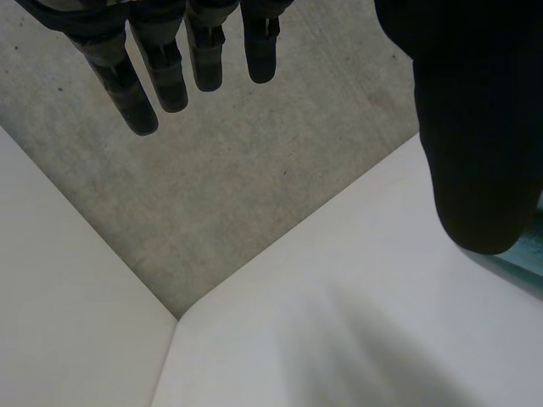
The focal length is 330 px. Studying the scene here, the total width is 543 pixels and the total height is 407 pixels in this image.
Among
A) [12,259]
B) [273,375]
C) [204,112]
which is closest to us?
[273,375]

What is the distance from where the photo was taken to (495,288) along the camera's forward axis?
0.26 m

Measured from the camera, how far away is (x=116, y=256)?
2.079 ft

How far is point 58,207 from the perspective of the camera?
572 millimetres

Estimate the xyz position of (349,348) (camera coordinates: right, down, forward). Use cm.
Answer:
(6.9, 12.8, 30.0)

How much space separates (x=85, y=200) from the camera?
632mm

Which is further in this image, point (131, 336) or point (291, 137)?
point (291, 137)

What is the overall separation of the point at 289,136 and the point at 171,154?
230mm

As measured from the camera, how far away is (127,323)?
52.7 centimetres

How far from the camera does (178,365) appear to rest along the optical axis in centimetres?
48.6

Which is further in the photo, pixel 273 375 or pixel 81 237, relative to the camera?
pixel 81 237

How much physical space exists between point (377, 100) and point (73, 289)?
623 millimetres

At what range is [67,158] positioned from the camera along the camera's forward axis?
0.62 m

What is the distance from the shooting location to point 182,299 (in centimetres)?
68.4

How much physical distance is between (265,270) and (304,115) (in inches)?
11.98

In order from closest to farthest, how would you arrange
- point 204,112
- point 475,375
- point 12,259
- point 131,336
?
point 475,375 < point 12,259 < point 131,336 < point 204,112

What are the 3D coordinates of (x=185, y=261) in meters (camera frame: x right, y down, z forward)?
(-0.176, 0.112, 0.672)

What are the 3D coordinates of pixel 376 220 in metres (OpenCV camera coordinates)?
(0.148, 0.021, 0.475)

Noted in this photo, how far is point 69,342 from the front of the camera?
15.99 inches

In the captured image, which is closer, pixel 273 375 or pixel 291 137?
pixel 273 375

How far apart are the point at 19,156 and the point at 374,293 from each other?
2.018 feet

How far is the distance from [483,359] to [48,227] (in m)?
0.57

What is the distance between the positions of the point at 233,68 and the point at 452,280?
0.52 metres
